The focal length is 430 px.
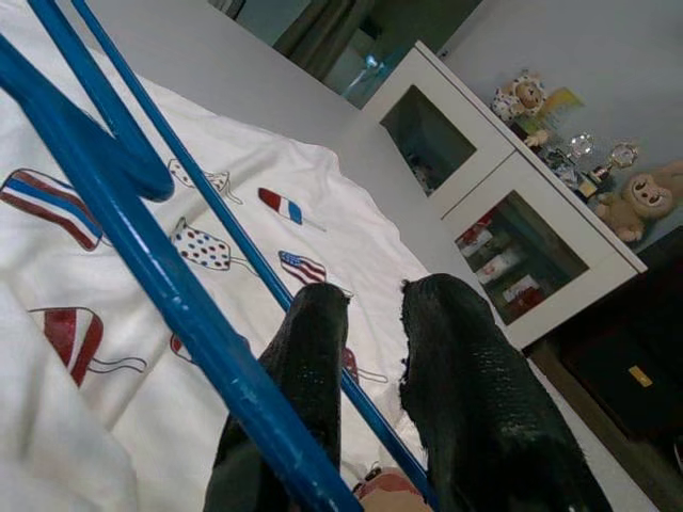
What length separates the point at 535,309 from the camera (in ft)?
3.408

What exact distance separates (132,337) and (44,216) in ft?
0.269

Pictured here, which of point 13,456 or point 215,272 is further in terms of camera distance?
point 215,272

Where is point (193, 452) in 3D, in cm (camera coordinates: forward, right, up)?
(19.7, -6.8, -9.2)

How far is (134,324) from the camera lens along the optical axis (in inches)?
8.63

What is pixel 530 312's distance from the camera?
104.5 centimetres

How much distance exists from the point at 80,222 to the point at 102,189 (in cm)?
21.9

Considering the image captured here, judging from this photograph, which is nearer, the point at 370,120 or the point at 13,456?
the point at 13,456

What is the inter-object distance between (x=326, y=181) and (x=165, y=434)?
1.259ft

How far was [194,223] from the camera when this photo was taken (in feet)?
1.029

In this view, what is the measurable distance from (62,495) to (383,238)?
0.433 meters

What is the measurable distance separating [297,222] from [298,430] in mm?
371

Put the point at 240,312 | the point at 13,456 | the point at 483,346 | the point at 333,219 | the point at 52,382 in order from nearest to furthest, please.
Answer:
1. the point at 483,346
2. the point at 13,456
3. the point at 52,382
4. the point at 240,312
5. the point at 333,219

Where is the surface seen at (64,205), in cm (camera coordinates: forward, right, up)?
(23.9, -15.5, 2.7)

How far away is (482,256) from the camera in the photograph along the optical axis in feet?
3.724

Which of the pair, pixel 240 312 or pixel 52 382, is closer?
pixel 52 382

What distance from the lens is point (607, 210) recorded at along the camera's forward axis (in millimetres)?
1197

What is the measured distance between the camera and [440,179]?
1164 millimetres

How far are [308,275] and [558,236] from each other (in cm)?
83.2

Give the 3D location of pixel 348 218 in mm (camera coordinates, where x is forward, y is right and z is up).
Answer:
(516, 9, 41)

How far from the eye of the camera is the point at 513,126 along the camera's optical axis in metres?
1.314

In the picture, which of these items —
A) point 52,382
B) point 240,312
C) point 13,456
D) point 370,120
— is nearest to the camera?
point 13,456

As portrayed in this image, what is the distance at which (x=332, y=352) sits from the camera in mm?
75
